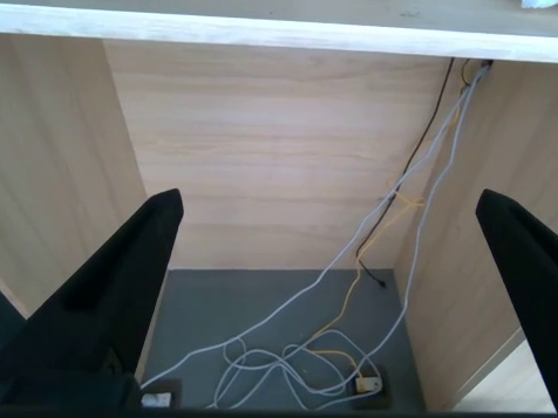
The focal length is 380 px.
The point at (298, 149) — depth?
Estimated at 1010 mm.

how far away is the point at (262, 399) from the camera in this shot
That's 1093 mm.

Which is nearest the camera out of the point at (348, 399) and the point at (455, 271)?
That's the point at (455, 271).

Say whether the point at (252, 376) is located less than 2000 mm from the camera that shot this. (yes/no)
Yes.

How far does the camera sit from the point at (60, 152)?
Roughly 678 mm from the viewpoint.

In the actual world, the point at (455, 271) is how far from the point at (298, 149)?
I'd say 482 mm.

does the camera sit more than 700 mm from the point at (235, 103)
(yes/no)
Yes.

Estimate how far the point at (262, 399) lies from the point at (348, 399) in the physical scene.
I get 240 mm.

